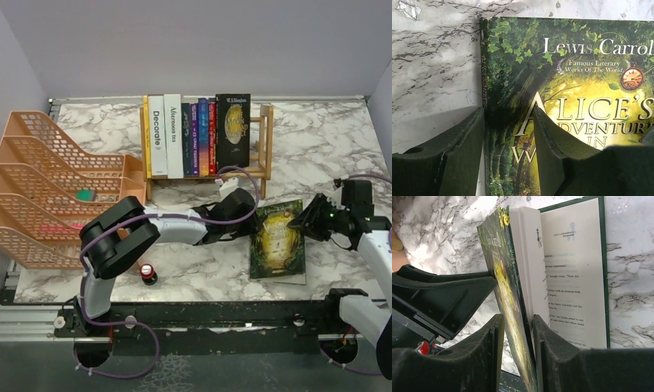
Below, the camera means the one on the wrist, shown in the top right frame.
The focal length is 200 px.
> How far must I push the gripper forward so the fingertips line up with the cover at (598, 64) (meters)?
0.023 meters.
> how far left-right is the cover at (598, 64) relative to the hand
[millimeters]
Right: 65 millimeters.
